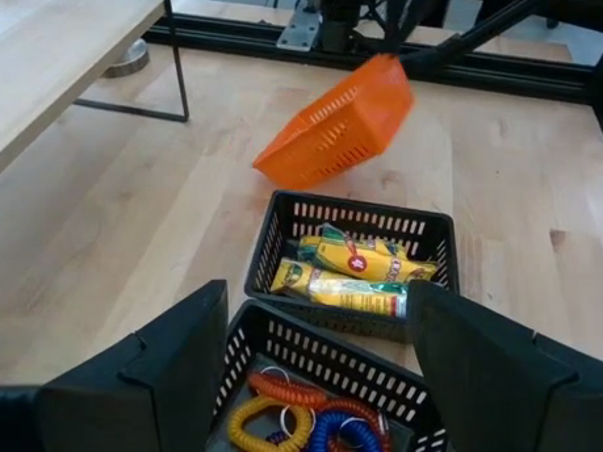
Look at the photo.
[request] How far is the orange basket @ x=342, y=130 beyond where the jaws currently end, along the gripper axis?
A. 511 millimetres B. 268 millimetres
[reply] B
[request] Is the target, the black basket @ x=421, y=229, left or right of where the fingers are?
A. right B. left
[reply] A
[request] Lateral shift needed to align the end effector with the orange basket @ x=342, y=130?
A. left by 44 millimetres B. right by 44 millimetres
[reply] B
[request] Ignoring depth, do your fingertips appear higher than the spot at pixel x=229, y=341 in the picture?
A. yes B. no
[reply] A
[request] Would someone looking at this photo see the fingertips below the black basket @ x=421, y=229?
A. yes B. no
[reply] A
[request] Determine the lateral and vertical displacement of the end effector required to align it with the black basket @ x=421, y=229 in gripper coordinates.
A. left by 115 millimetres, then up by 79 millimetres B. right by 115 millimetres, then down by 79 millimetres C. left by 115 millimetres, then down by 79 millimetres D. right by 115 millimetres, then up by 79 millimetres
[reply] B
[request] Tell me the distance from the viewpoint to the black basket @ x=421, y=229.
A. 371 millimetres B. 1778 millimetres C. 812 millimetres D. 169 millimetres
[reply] A
